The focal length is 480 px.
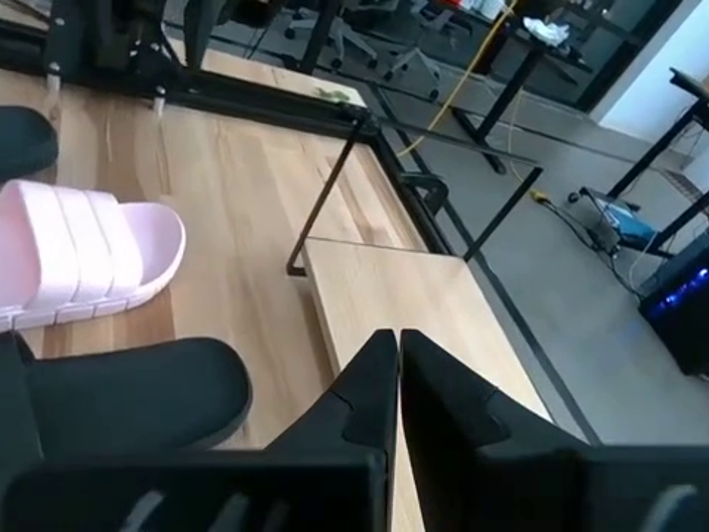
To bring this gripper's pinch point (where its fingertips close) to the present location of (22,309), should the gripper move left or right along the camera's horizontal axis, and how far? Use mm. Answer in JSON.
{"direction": "left", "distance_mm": 229}

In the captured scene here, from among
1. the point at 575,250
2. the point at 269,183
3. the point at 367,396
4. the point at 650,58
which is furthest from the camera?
the point at 650,58

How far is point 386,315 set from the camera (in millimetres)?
429

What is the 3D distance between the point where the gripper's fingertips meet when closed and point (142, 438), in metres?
0.241

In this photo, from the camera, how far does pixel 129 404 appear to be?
296mm

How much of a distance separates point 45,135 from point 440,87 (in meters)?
3.850

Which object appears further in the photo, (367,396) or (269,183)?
(269,183)

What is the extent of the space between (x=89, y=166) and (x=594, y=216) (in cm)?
355.8

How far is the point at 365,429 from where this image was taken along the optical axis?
6.2 centimetres

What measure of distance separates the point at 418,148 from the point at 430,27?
1185 millimetres

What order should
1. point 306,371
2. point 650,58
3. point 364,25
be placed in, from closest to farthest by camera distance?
point 306,371 < point 364,25 < point 650,58

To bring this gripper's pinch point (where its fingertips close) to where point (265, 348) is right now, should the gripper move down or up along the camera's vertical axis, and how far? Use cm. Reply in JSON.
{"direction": "down", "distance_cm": 5.0}

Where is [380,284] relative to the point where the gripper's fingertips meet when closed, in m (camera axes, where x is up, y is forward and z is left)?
(0.001, 0.346, -0.013)

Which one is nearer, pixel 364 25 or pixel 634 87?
pixel 364 25

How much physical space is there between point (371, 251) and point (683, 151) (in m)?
5.283

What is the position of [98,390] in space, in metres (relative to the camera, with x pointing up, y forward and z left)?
(-0.076, 0.292, 0.157)

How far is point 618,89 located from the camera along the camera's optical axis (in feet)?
17.088

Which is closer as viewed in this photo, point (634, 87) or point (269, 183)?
point (269, 183)

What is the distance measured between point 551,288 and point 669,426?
2.768 ft

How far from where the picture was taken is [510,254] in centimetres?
268.2

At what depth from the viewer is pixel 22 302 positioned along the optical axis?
1.025ft

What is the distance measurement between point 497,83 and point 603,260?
2.002m

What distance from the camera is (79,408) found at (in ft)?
0.915

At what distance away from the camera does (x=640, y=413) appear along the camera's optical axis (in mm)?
2179

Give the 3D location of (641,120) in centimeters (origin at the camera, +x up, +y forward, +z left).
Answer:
(164.8, 536.3, -325.3)

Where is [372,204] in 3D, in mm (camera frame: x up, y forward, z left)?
(81, 637, -25)

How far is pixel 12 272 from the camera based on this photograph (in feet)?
1.055
